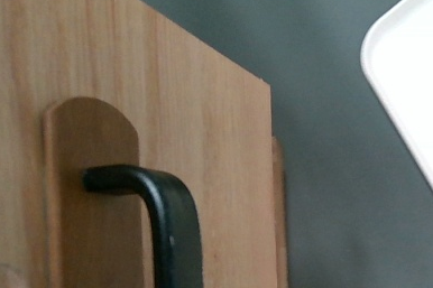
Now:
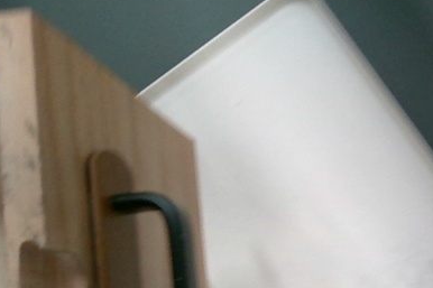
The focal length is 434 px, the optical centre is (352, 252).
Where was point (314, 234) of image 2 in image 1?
out of view
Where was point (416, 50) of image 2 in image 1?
out of view
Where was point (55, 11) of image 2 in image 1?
out of view
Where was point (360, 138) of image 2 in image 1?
out of view
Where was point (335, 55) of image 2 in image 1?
out of view
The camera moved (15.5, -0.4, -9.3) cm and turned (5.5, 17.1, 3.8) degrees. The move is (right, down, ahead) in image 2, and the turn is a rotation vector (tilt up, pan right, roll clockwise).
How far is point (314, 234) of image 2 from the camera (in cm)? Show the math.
Same point in image 1: out of view, so can't triangulate
Depth ~ 45.5 cm
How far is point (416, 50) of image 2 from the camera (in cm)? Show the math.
Same point in image 1: out of view, so can't triangulate
Depth ~ 45.8 cm
